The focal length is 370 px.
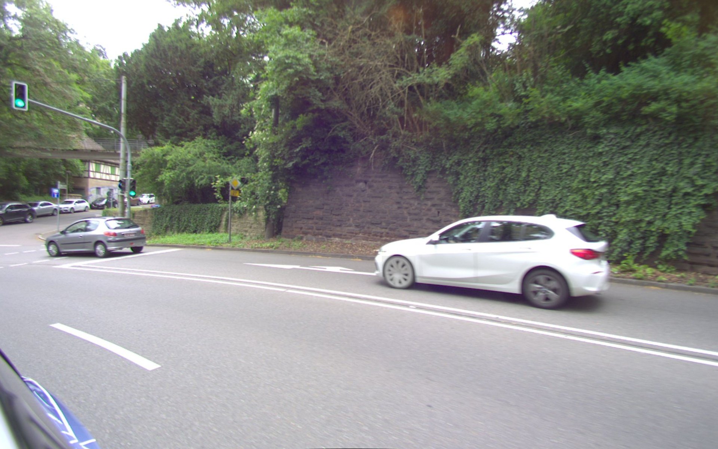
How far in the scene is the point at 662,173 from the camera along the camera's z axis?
328 inches

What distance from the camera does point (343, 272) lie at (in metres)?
9.39

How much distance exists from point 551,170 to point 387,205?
5.23m

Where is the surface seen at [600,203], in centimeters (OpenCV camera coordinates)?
(599, -46, 906)

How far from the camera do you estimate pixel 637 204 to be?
8.52 metres

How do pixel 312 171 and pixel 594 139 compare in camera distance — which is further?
pixel 312 171

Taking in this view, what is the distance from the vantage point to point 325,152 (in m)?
14.8

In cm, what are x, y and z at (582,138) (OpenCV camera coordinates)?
(586, -210, 956)

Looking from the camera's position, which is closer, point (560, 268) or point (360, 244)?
point (560, 268)

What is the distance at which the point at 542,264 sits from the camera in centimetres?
585

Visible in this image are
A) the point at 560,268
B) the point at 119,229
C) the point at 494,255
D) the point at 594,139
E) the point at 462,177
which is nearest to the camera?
the point at 560,268

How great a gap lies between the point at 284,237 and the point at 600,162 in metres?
11.2

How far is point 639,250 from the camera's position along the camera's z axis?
17.2 feet

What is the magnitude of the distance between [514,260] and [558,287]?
29.1 inches

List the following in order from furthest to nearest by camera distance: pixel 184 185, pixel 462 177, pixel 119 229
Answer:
pixel 184 185, pixel 119 229, pixel 462 177

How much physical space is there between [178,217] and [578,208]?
1865cm

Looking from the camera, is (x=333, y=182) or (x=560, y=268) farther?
(x=333, y=182)

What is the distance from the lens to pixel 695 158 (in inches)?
312

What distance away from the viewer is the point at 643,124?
866 centimetres

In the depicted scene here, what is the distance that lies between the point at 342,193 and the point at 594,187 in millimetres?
8193

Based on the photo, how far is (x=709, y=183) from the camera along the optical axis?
780 centimetres

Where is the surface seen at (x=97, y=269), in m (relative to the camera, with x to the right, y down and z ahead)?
(-7.31, 1.29, 10.65)

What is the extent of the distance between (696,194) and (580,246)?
4592 mm
